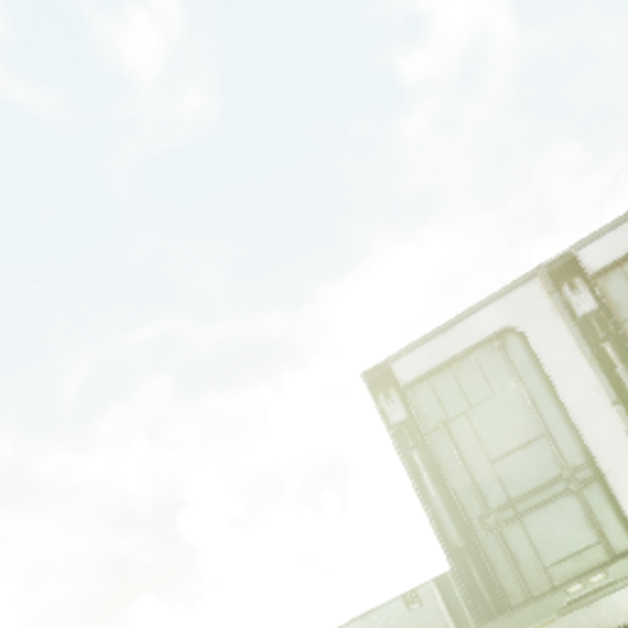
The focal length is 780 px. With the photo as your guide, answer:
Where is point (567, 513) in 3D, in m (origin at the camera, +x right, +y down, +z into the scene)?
(2.01, 1.58, 5.90)

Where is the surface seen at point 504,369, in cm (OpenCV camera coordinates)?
(161, 50, 657)

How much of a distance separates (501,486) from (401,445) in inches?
38.7

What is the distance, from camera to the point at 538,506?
6026 millimetres

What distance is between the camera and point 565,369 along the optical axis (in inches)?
249

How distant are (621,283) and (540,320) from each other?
0.69 metres

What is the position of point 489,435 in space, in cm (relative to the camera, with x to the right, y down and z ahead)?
(147, 104, 642)

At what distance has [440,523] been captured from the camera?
6346 mm

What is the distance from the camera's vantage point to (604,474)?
19.3 feet

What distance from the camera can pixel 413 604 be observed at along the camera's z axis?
6.15 m

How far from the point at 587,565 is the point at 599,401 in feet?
4.28

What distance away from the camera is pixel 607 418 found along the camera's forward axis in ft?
19.8

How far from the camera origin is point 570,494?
595cm

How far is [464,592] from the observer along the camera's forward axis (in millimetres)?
6001

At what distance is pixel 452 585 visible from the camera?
606 centimetres
